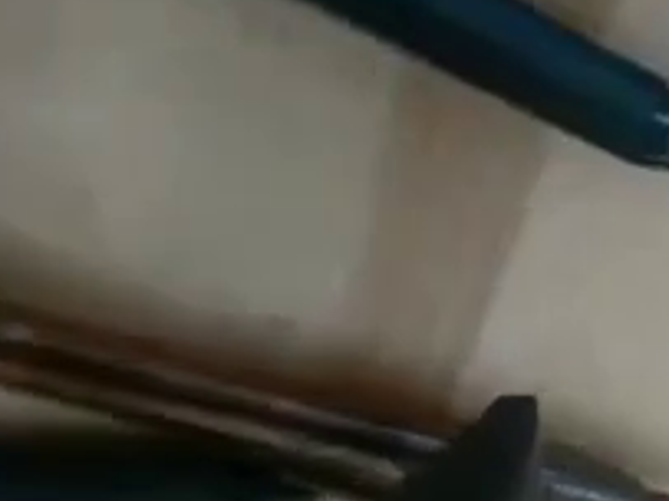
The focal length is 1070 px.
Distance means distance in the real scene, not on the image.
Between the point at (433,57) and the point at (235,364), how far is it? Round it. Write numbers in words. five centimetres
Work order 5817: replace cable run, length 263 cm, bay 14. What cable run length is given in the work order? The cable run length is 263 cm.
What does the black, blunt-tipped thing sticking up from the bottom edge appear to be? a gripper finger
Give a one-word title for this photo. Closeup
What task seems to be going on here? possibly picking up a thin object
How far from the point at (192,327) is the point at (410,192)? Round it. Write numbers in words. three centimetres
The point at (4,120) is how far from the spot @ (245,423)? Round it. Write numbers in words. four centimetres
